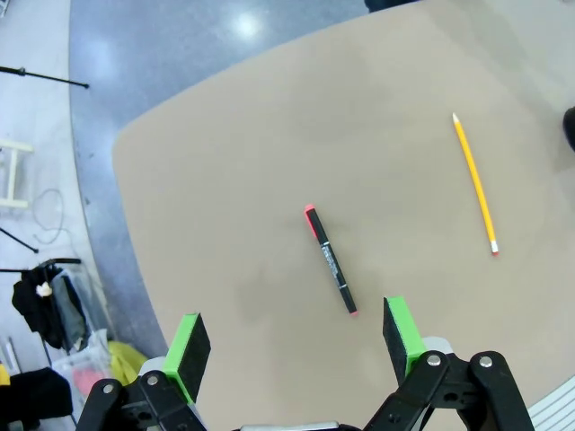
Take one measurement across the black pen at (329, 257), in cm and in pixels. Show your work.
True span ≈ 13.8 cm
Endpoints: (307, 206), (355, 315)
Span in pixels = √((355 - 307)² + (315 - 206)²) = 119 px
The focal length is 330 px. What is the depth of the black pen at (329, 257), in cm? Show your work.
Distance from the camera = focal length × true span / span in pixels = 330 × 13.8 / 119 = 38.3 cm
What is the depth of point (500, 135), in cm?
35.3
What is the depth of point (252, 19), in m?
1.476
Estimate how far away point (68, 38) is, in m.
1.749
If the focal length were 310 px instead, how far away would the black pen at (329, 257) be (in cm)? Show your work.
Distance from the camera = focal length × true span / span in pixels = 310 × 13.8 / 119 = 35.9 cm
